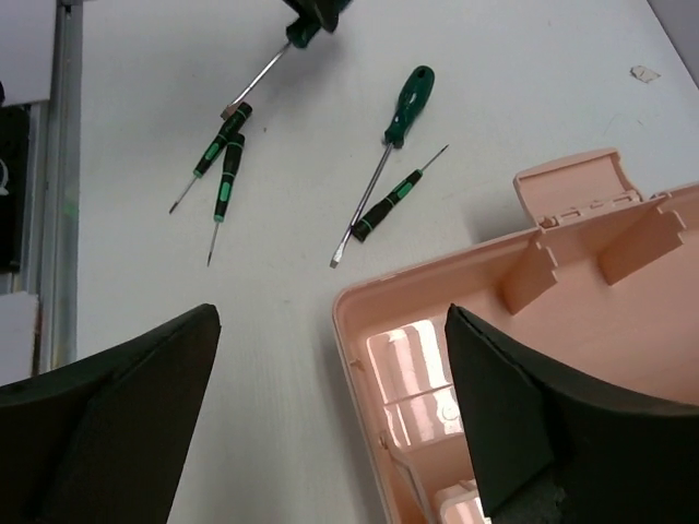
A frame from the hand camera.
proximity winner the point at x=122, y=74 vs the point at x=589, y=176: The point at x=589, y=176.
the point at x=409, y=326 distance to camera: 39.7 centimetres.
the point at x=184, y=155 distance to camera: 47.0 centimetres.
sensor-to-point at x=532, y=488 distance: 8.2 centimetres.
depth at the point at x=79, y=372: 8.6 centimetres.
distance from camera to the point at x=500, y=340: 11.1 centimetres.
